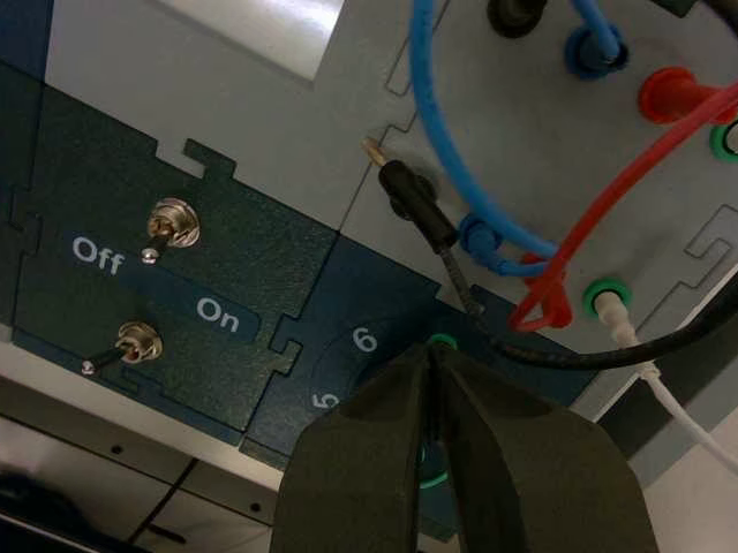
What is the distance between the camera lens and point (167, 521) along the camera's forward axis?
0.498 meters

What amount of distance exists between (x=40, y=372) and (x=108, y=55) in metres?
0.263

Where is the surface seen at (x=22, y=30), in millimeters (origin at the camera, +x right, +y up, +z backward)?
(-100, 71, -147)

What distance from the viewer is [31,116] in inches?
6.22

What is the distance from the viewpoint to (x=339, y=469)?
0.239 ft

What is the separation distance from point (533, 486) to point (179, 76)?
140 mm

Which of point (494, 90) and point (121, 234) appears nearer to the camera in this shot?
point (494, 90)

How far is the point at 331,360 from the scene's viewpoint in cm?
17.8

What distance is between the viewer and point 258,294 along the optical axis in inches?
6.76

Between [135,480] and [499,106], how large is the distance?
1.634ft

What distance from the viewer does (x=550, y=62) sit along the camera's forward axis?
0.125 metres

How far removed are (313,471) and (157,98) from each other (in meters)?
0.124

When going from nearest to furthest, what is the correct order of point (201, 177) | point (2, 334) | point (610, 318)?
1. point (610, 318)
2. point (201, 177)
3. point (2, 334)

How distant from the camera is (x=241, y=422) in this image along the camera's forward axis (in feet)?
0.656

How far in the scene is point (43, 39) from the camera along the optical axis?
5.78 inches

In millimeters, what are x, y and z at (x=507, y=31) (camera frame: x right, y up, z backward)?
(35, 62, -122)

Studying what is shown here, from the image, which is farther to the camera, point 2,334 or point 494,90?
point 2,334

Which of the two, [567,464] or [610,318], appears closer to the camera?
[567,464]

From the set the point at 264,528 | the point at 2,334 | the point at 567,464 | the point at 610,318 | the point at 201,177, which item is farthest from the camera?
the point at 264,528

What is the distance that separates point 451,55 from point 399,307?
3.08 inches

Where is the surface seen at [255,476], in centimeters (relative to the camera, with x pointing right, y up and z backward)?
(-7.8, -13.9, -34.2)

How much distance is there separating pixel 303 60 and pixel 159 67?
0.043 metres

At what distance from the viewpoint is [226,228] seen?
16.3cm
